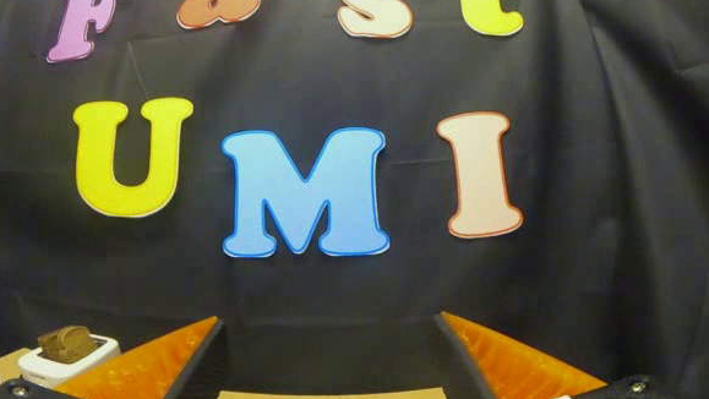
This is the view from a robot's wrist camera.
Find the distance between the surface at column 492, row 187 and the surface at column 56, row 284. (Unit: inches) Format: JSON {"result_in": 43.0}
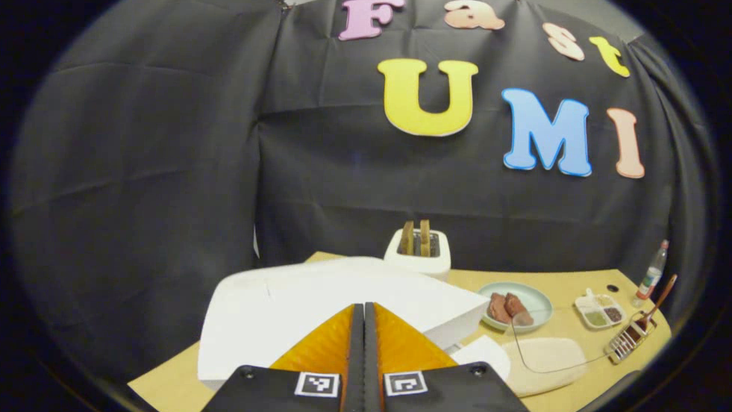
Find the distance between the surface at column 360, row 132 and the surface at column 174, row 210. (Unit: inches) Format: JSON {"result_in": 29.5}
